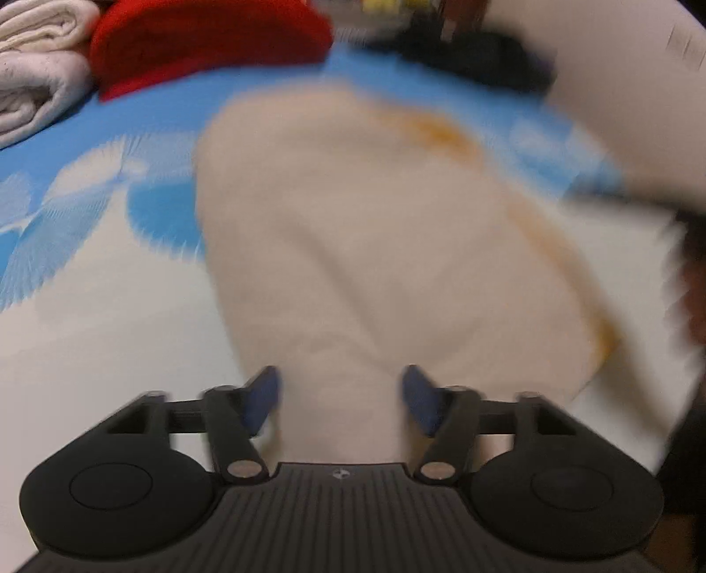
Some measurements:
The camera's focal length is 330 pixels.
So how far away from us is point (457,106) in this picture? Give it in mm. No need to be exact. about 644mm
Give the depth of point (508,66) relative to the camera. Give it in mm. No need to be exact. about 815mm
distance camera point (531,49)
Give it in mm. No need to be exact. about 1032mm
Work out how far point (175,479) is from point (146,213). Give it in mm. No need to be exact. about 351mm
